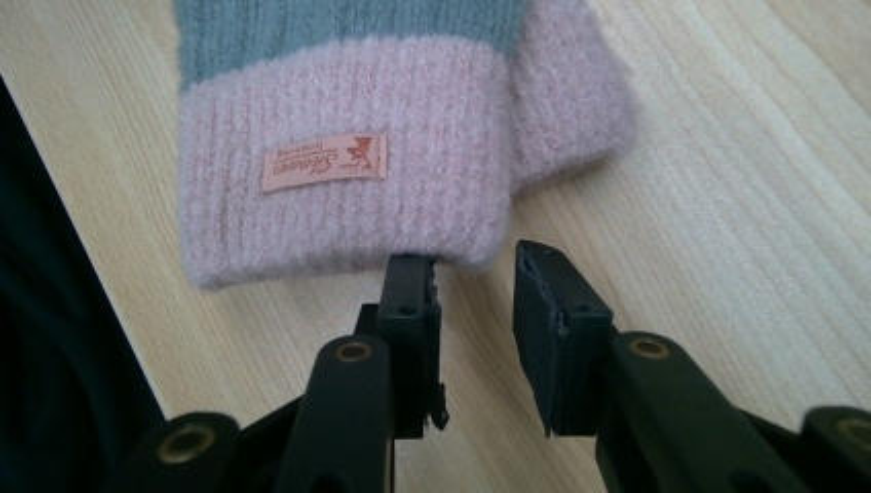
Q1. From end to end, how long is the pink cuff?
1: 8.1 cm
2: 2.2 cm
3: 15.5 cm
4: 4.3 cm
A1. 1

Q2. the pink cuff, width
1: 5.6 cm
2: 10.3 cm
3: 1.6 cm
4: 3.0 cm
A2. 1

